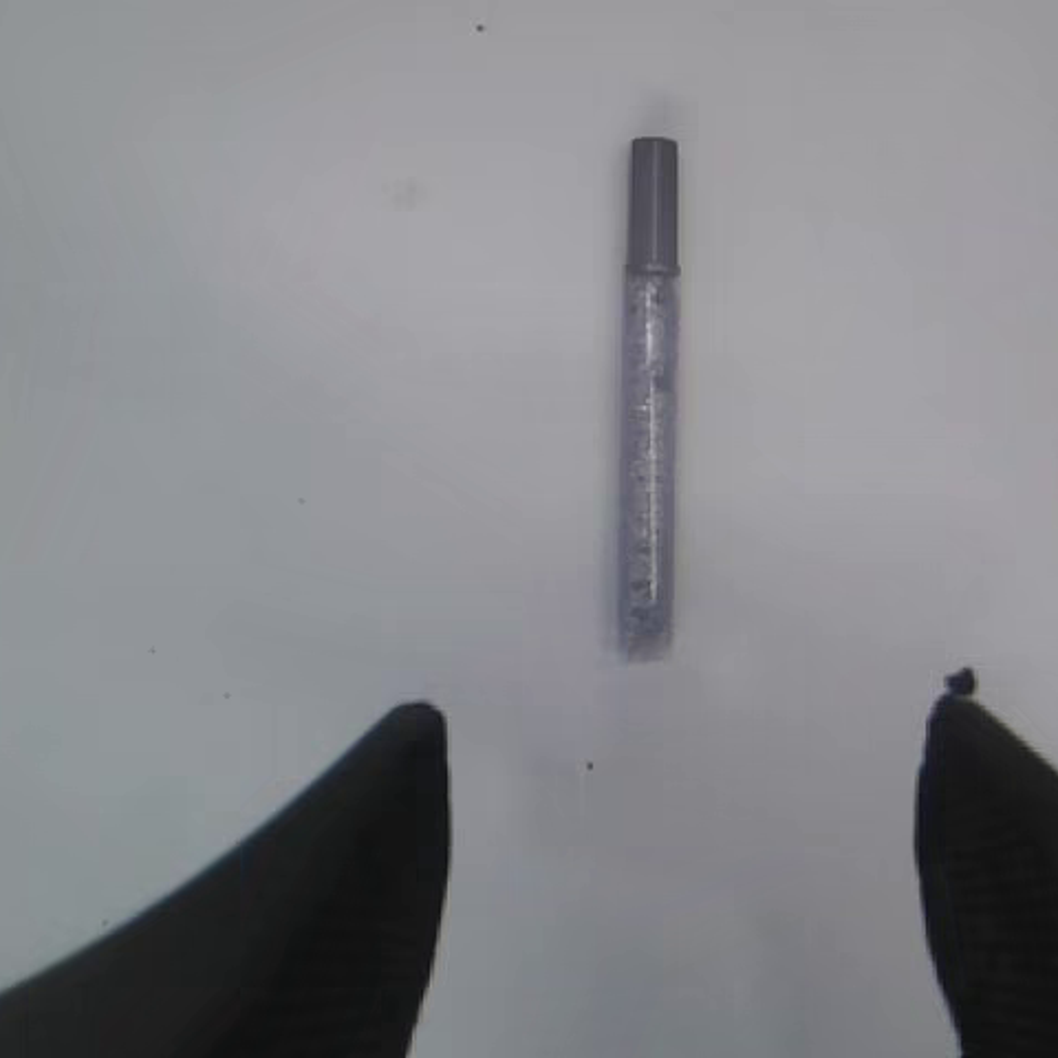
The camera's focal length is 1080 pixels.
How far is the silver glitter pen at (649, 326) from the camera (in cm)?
26.5
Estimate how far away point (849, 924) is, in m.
0.295
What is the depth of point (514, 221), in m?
0.268
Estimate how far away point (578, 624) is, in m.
0.280
